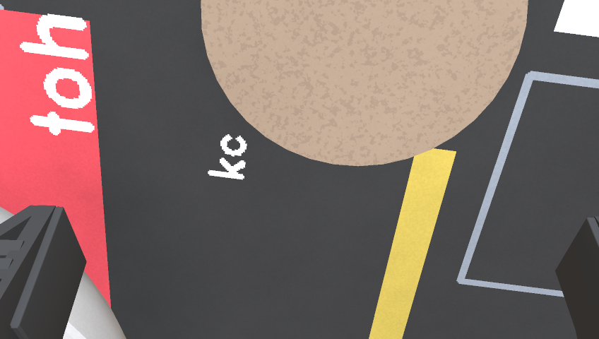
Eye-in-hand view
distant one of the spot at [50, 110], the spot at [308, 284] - the spot at [308, 284]
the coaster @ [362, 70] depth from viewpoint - 0.162 metres
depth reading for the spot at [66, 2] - 0.161 metres
